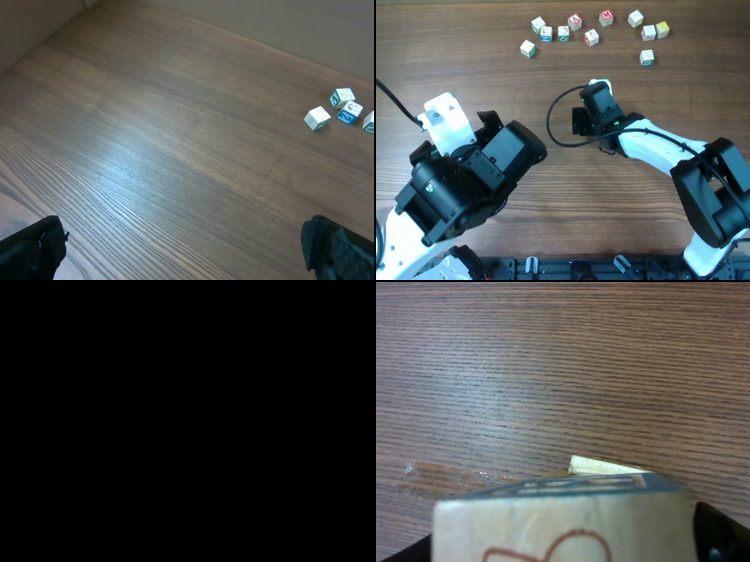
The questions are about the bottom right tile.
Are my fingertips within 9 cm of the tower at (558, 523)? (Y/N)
Y
